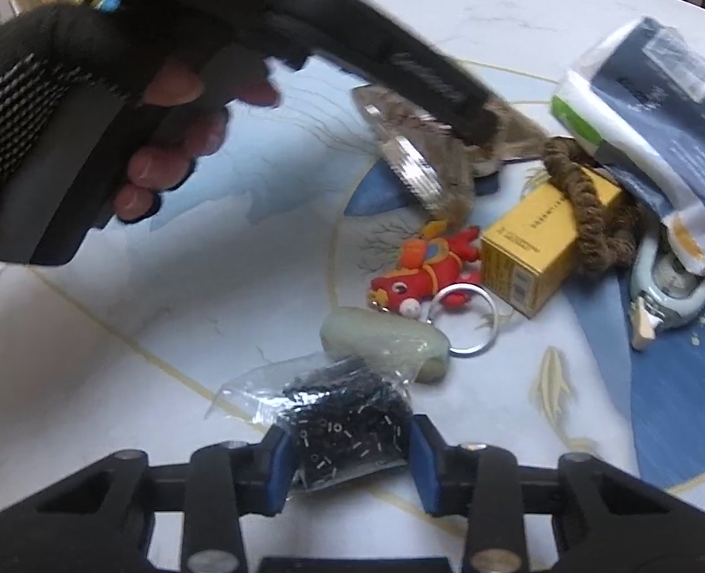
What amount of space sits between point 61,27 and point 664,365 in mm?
266

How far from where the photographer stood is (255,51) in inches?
6.02

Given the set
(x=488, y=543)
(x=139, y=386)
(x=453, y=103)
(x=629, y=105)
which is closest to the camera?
(x=488, y=543)

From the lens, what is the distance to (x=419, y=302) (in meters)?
0.208

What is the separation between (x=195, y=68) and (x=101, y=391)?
161 mm

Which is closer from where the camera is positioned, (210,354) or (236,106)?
(210,354)

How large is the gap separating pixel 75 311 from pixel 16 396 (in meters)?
0.063

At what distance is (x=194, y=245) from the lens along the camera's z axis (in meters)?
0.260

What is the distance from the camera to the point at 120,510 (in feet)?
0.218

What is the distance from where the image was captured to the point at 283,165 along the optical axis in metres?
0.286

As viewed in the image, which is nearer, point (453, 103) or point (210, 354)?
point (453, 103)

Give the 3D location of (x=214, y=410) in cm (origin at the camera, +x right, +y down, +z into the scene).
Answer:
(-6.0, 5.3, 19.8)

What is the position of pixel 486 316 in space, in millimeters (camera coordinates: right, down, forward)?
(58, 13, 204)

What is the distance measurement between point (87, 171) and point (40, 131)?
0.080ft

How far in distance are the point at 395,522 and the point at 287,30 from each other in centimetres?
16.9

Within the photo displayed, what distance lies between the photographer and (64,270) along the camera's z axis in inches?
10.73

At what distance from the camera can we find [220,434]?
0.623 ft

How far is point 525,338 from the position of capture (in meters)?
0.195

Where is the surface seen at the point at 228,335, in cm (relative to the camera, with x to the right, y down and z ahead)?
(-5.8, 2.3, 22.0)

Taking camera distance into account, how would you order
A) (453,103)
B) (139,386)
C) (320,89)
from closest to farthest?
(453,103)
(139,386)
(320,89)

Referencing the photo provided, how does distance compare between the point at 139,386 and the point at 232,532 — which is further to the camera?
the point at 139,386

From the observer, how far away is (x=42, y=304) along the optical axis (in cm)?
25.8
